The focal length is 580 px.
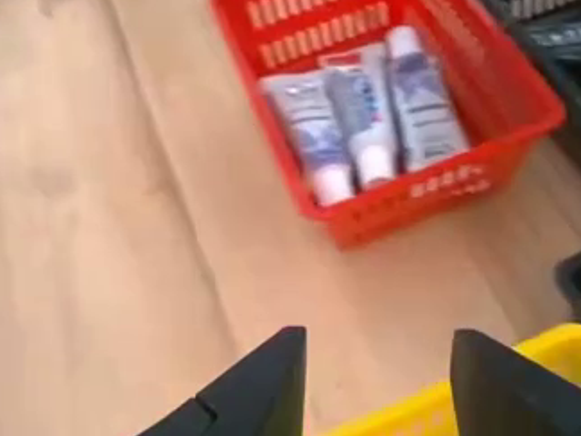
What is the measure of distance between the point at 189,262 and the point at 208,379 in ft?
0.199

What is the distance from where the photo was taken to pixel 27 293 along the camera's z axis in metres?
0.299

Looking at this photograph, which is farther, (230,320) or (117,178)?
(117,178)

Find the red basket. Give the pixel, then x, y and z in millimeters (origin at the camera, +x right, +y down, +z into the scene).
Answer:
[375,103], at (44, -58, 297)

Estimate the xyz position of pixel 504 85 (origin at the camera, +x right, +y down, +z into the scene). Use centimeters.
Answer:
(9.6, -5.9, 25.6)

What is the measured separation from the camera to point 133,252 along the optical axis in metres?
0.300

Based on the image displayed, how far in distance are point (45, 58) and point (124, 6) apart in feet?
0.203

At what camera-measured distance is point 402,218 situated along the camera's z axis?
0.861 ft

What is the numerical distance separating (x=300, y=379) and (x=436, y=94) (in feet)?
0.770

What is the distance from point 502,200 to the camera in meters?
0.275

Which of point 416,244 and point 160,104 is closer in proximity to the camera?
point 416,244

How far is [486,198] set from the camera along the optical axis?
0.275 metres

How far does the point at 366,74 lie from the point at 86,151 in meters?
0.163

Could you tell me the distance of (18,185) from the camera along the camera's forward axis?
1.108 feet

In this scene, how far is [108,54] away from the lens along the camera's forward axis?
15.01 inches

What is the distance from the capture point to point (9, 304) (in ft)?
0.975

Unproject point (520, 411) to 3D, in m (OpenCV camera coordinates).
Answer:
(0.030, 0.025, 0.072)

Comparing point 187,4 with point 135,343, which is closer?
point 135,343
